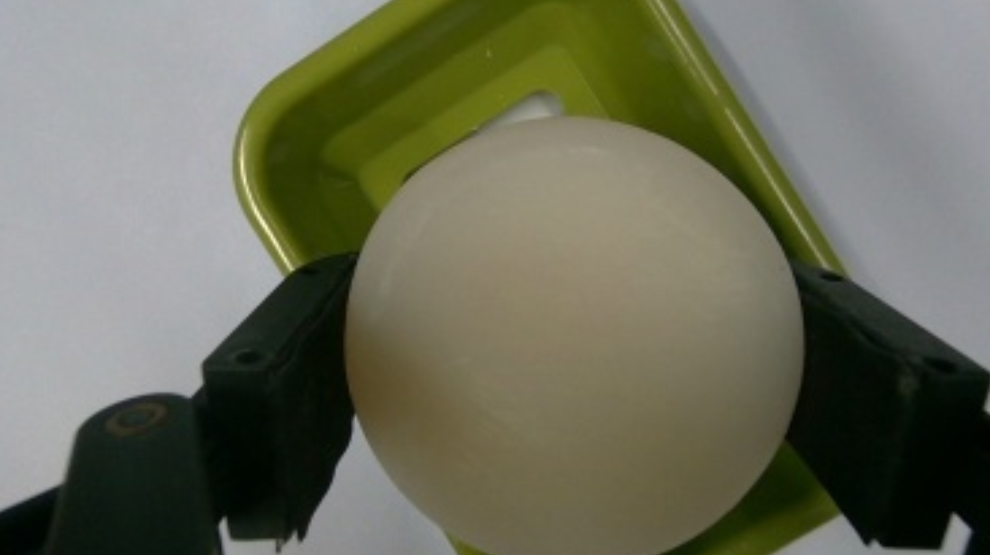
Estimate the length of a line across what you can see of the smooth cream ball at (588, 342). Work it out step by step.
Physical size ≈ 6.0 cm
Edges: (347, 342), (802, 342)
Apparent size = 802 − 347 = 455 px
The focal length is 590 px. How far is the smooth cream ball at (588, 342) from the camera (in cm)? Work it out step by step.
Depth = focal length × physical size ÷ apparent size = 590 × 6.0 ÷ 455 = 7.8 cm
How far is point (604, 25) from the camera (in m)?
0.126
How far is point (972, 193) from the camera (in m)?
0.138
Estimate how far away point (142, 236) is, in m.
0.154
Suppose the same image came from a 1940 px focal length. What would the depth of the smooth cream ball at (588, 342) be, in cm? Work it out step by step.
Depth = focal length × physical size ÷ apparent size = 1940 × 6.0 ÷ 455 = 25.6 cm
